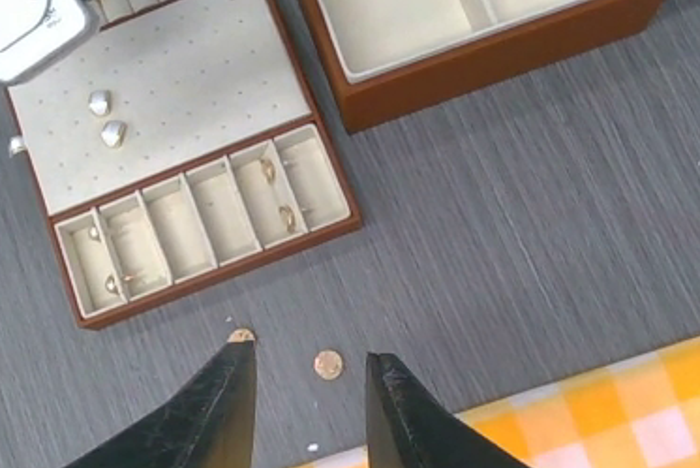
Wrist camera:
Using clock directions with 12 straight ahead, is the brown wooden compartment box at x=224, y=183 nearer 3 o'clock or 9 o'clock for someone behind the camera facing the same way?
9 o'clock
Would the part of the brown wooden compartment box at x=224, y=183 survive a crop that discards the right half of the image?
yes
